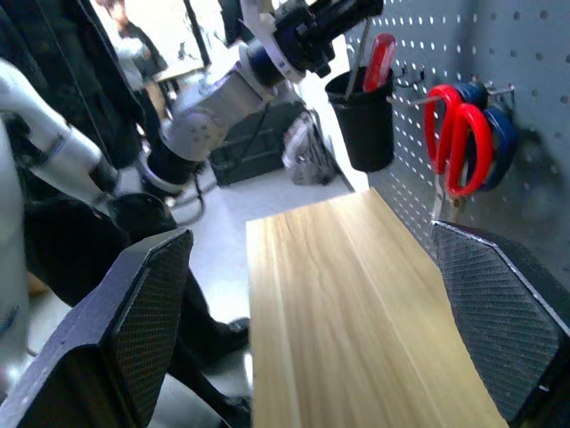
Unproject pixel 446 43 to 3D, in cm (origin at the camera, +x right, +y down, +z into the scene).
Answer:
(15.7, -15.9, 33.0)

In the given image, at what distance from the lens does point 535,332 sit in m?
0.062

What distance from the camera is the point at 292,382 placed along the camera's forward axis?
409 millimetres

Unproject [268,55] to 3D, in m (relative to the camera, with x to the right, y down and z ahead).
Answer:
(-0.010, -0.141, 0.317)

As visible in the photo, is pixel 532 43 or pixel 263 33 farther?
pixel 263 33

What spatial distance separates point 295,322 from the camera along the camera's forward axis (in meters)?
0.488

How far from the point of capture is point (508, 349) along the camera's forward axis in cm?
6.9

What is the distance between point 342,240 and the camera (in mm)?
629

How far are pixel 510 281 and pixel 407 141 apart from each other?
467 mm

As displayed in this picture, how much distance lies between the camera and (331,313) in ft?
1.595

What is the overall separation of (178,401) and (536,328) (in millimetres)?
522

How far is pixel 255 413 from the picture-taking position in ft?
1.270

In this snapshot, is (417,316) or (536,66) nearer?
(536,66)

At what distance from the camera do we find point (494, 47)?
0.892 ft

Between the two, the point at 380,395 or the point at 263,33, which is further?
the point at 380,395

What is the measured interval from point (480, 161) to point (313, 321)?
0.311 m

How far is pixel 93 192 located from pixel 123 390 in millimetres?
395
